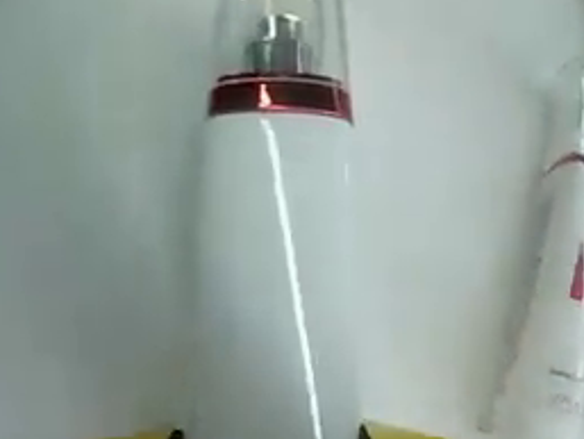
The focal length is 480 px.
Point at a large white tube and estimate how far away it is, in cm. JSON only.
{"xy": [271, 435], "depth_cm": 9.0}
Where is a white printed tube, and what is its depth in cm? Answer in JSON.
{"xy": [555, 387], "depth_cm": 9.4}
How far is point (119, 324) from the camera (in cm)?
14.5
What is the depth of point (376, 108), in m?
0.149
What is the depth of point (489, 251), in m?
0.131
